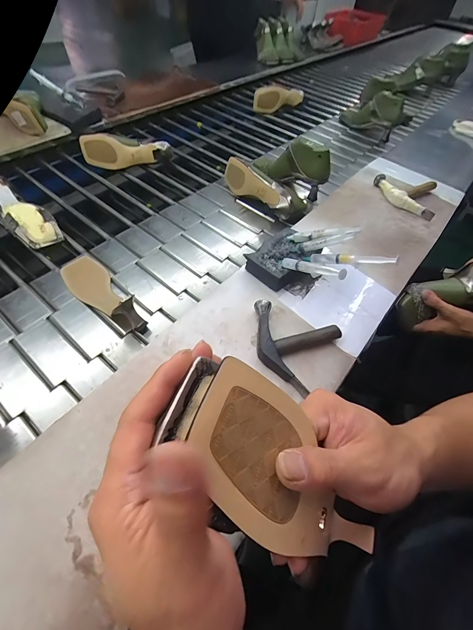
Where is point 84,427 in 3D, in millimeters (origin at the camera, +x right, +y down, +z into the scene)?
(-186, 137, 367)

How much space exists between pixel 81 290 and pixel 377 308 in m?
0.542

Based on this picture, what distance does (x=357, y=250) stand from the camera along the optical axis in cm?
60.0

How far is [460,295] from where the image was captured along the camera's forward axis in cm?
56.5

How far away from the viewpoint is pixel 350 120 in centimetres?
115.4

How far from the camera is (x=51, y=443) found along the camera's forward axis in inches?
14.11

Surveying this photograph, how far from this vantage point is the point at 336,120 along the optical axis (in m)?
1.186

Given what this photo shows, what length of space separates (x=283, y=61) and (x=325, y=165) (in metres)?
1.098

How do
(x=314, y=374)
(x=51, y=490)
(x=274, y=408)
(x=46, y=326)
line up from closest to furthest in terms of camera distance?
(x=274, y=408), (x=51, y=490), (x=314, y=374), (x=46, y=326)

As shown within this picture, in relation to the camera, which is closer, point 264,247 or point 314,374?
point 314,374

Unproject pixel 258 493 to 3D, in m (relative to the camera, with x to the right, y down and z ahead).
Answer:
(0.012, 0.100, 0.167)

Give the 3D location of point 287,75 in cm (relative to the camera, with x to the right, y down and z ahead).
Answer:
(25.8, -120.8, 151.3)

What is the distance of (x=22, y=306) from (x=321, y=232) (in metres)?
0.546

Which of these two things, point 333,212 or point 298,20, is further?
point 298,20

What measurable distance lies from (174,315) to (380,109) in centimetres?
105.7

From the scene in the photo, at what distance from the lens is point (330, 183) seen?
857 millimetres

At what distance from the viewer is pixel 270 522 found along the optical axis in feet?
0.548

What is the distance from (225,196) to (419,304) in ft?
1.739

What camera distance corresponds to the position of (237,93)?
1284 mm

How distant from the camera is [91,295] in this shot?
21.81 inches

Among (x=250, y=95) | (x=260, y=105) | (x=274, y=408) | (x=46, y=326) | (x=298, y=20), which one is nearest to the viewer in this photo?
(x=274, y=408)

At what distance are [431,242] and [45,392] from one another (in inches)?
30.90

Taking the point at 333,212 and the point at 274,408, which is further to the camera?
the point at 333,212
